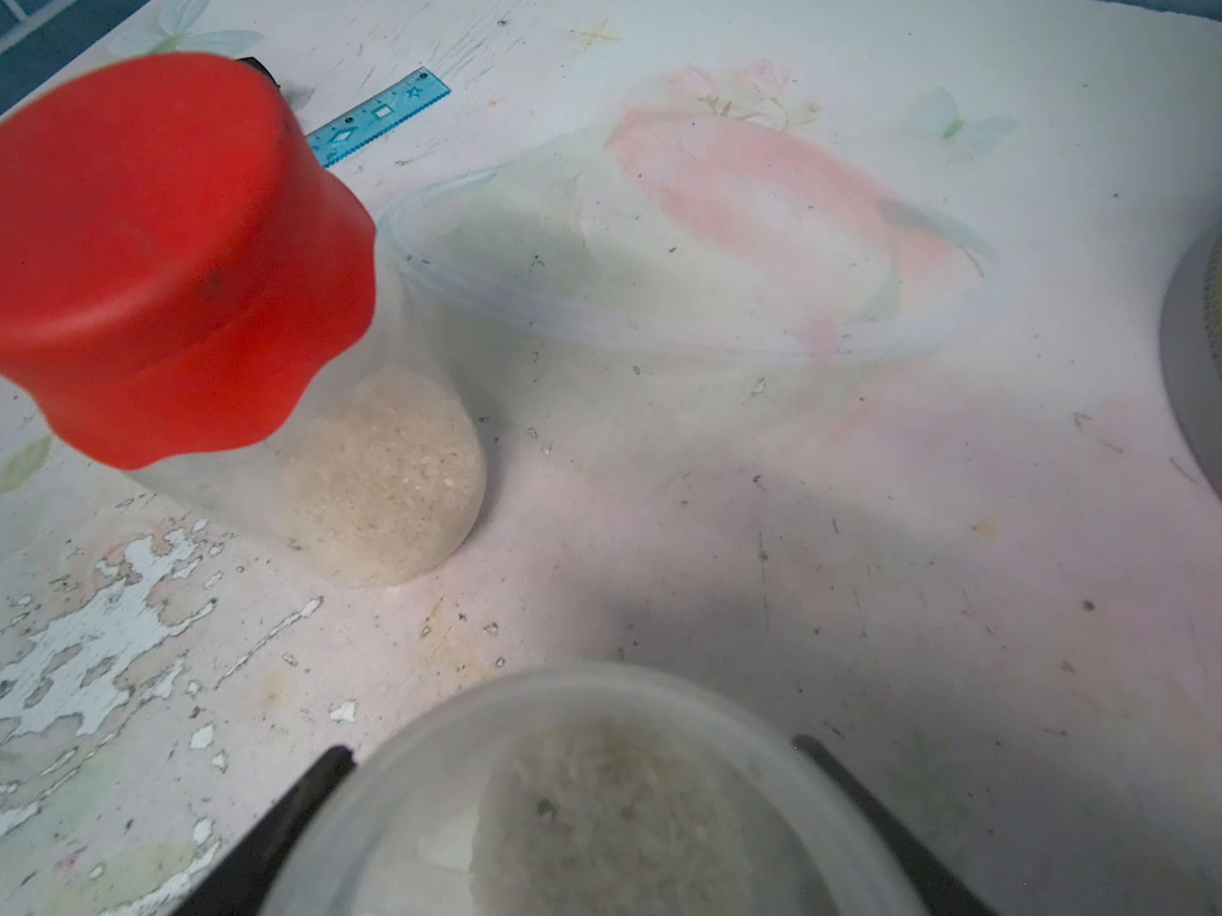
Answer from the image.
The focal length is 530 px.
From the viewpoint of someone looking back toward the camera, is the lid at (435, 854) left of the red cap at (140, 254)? Yes
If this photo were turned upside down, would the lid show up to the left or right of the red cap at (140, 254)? Left
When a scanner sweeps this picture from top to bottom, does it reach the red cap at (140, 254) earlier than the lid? Yes
